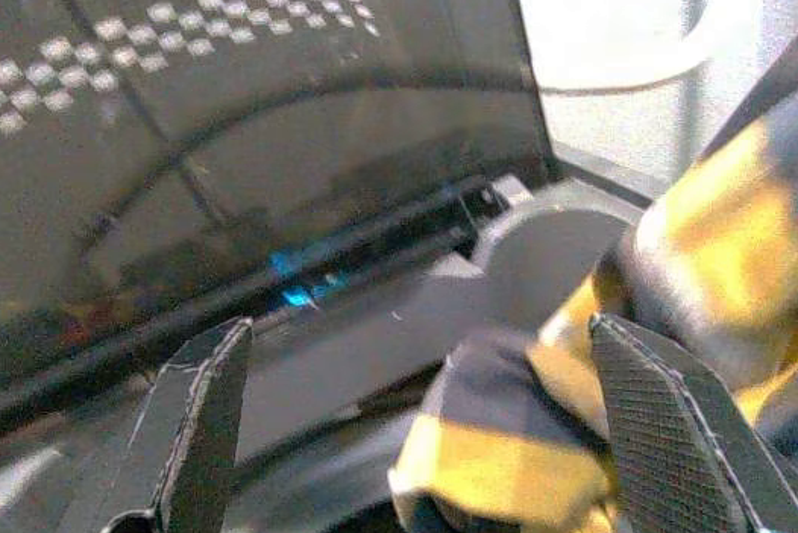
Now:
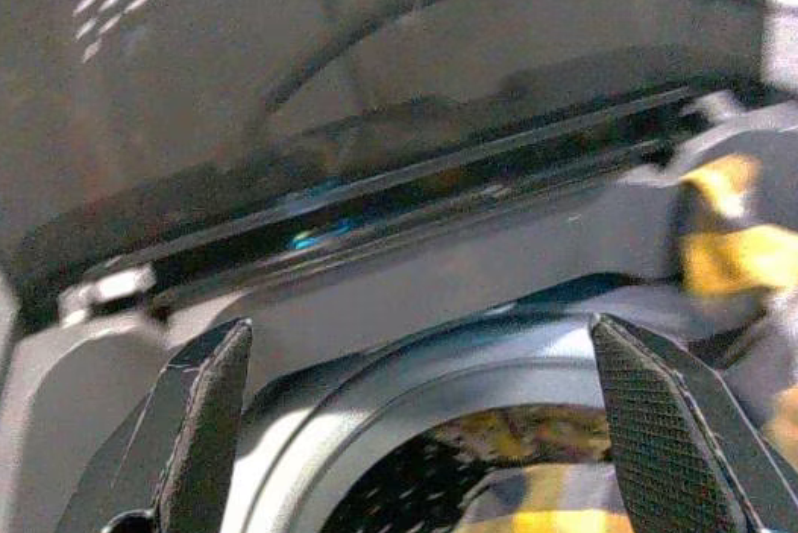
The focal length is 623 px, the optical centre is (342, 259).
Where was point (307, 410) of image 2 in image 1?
hidden
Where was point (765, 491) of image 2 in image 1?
on the gripper
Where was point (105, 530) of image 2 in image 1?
on the gripper
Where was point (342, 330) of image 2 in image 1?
hidden
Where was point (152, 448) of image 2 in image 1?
on the gripper
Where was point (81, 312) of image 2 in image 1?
out of view
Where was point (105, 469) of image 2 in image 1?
on the gripper
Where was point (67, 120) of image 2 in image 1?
out of view
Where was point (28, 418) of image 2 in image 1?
out of view
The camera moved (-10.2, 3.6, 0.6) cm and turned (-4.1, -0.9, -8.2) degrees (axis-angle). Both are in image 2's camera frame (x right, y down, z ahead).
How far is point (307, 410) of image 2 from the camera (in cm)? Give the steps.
Match in image 1: hidden, so can't triangulate
Estimated depth: about 42.2 cm
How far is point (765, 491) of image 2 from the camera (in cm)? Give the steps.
Match in image 1: it moves with the camera, so can't triangulate
Estimated depth: about 6.8 cm
